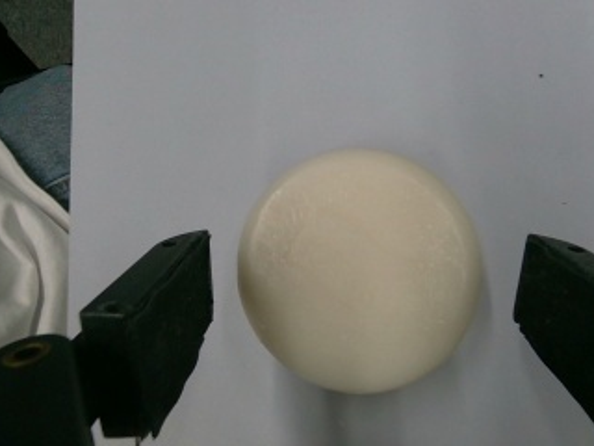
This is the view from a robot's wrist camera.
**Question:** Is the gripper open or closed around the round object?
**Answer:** The gripper is open, with a gap on either side of the round object.

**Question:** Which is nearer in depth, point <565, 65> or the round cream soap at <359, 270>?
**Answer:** The round cream soap at <359, 270>

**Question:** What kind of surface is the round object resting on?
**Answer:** A plain, pale, flat surface

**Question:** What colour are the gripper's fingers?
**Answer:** The gripper's fingers are black.

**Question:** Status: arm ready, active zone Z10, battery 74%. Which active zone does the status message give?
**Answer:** The active zone is Z10.

